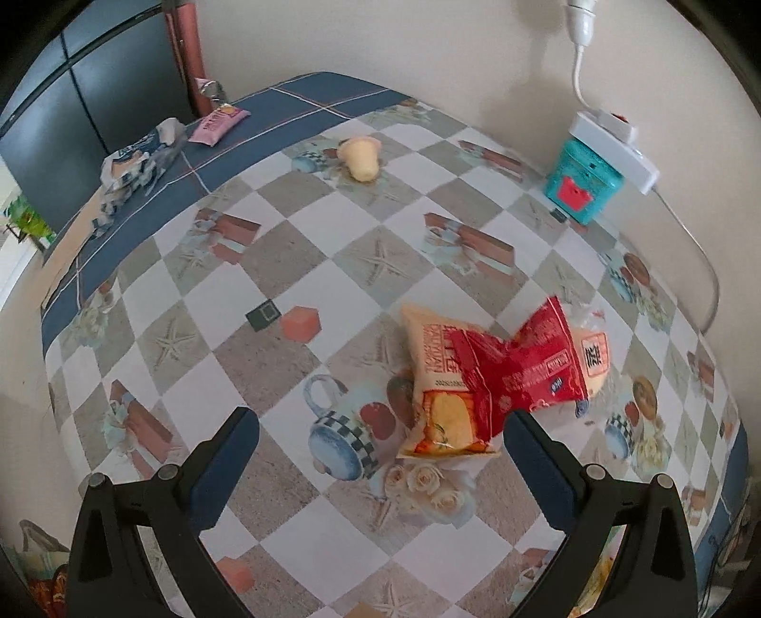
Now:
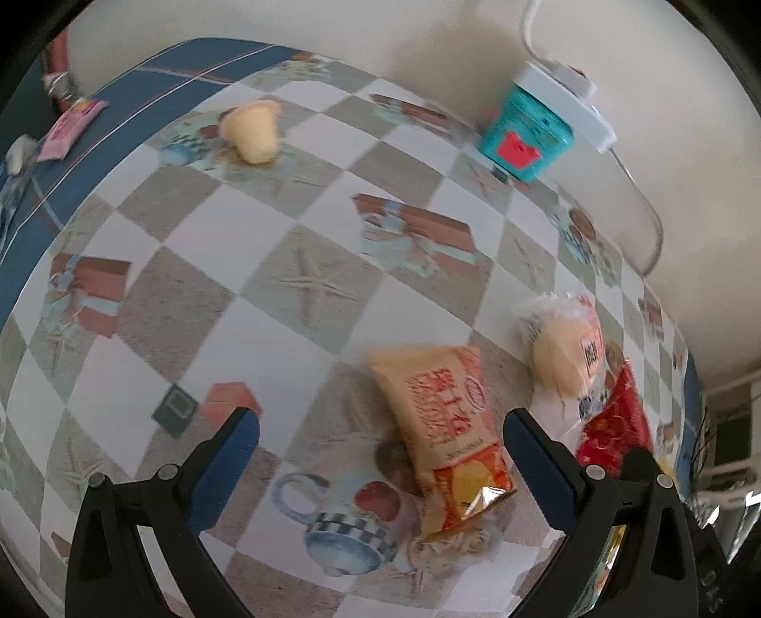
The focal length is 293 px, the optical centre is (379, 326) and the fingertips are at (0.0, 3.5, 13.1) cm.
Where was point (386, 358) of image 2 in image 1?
[415, 310]
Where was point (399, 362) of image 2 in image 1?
[423, 315]
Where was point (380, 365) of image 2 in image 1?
[408, 312]
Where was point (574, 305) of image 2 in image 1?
[587, 314]
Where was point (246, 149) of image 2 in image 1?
[354, 169]
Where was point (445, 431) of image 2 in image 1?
[439, 364]
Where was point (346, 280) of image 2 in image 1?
[404, 265]
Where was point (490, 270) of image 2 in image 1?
[523, 282]
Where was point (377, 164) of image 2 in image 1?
[450, 193]
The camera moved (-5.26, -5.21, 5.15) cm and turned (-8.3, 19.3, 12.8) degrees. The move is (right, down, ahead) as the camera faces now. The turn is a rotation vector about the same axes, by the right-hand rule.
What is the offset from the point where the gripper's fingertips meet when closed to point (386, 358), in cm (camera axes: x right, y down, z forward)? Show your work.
In image 1: (415, 310)
Lens distortion: small
Without the rotation = (415, 310) rotated by (8.3, -19.3, -12.8) degrees = (306, 269)
Shift in y = 269 - 358 = -89 px
Pixels from centre = 269 - 326 = -57 px
Depth = (focal length · move down - pixels from centre · move ahead) / shift = (293 · (-5.21) - (-57) · 5.15) / (-89) = (-1526.53 - (-293.55)) / (-89) = -1232.98 / (-89) = 13.9 cm
Right of the camera = (x - centre x) · depth / focal length = (386 - 379) · 13.9 / 293 = 0.3 cm
Down from the camera = (y - centre y) · depth / focal length = (358 - 326) · 13.9 / 293 = 1.5 cm
Offset = (right, down, depth) - fingertips = (0.3, 1.5, 13.9) - (0.0, 3.5, 13.1) = (0.3, -2.0, 0.8) cm
Is that point where the fingertips would close? maybe
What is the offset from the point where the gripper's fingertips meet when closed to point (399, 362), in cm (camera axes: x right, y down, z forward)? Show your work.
In image 1: (423, 315)
Lens distortion: small
Without the rotation = (423, 315) rotated by (8.3, -19.3, -12.8) degrees = (315, 273)
Shift in y = 273 - 362 = -89 px
Pixels from centre = 273 - 326 = -53 px
Depth = (focal length · move down - pixels from centre · move ahead) / shift = (293 · (-5.21) - (-53) · 5.15) / (-89) = (-1526.53 - (-272.95)) / (-89) = -1253.58 / (-89) = 14.1 cm
Right of the camera = (x - centre x) · depth / focal length = (399 - 379) · 14.1 / 293 = 1.0 cm
Down from the camera = (y - centre y) · depth / focal length = (362 - 326) · 14.1 / 293 = 1.7 cm
Offset = (right, down, depth) - fingertips = (1.0, 1.7, 14.1) - (0.0, 3.5, 13.1) = (1.0, -1.8, 1.0) cm
Is that point where the fingertips would close? no
